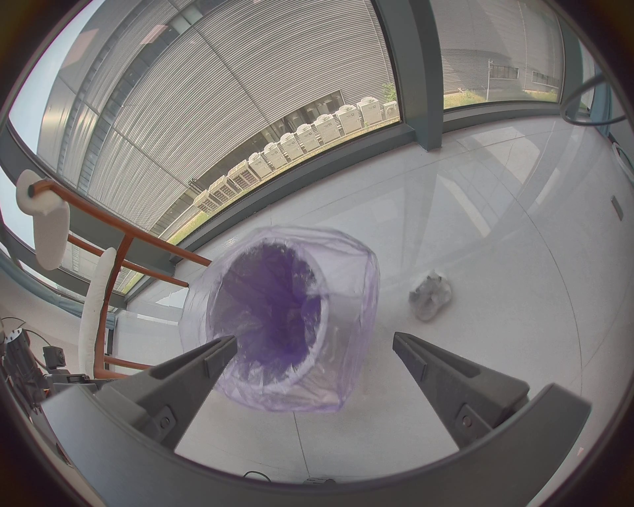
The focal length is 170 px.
Distance of the surface at column 171, row 210 from the lens?
Approximately 67.8 centimetres.
What's the spatial distance between the surface at column 270, row 284 and the surface at column 422, row 128?
It comes to 64.9 centimetres.
how far the surface at column 171, row 210 from the surface at column 390, row 392
About 108.0 centimetres, straight-line.
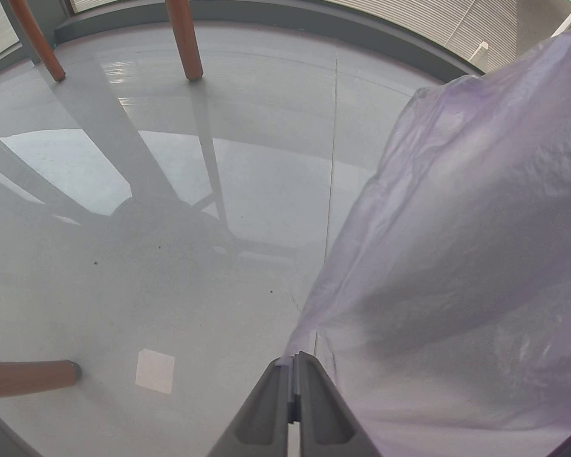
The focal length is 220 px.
Distance of the surface at column 203, row 419 from the lens?
Approximately 15.5 centimetres.
What's the spatial distance between the surface at column 291, row 130 and the surface at column 240, row 145?
It comes to 6.9 centimetres.
how far the surface at column 320, row 147 from the surface at column 306, row 156
About 2.5 centimetres, straight-line.
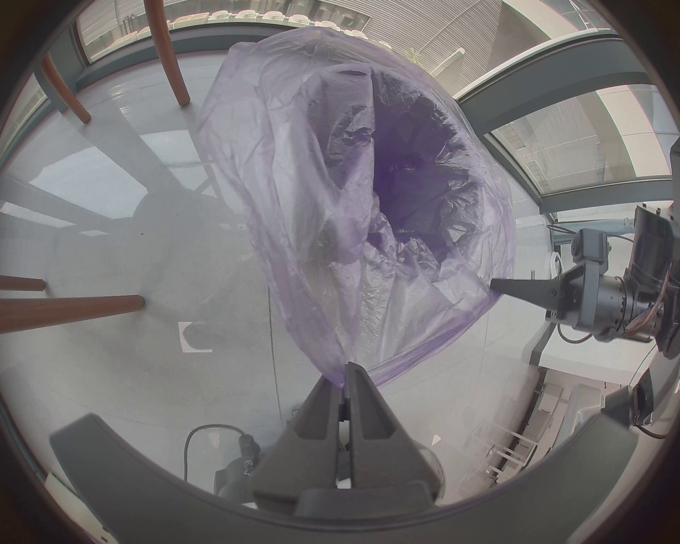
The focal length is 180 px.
Distance of the surface at column 276, row 434 from the lens?
Approximately 31.5 centimetres.
What's the spatial distance between the surface at column 198, row 256 and the surface at column 203, row 192?
It comes to 11.4 centimetres.
how far the surface at column 210, row 182 from the surface at column 250, row 276
About 18.8 centimetres, straight-line.
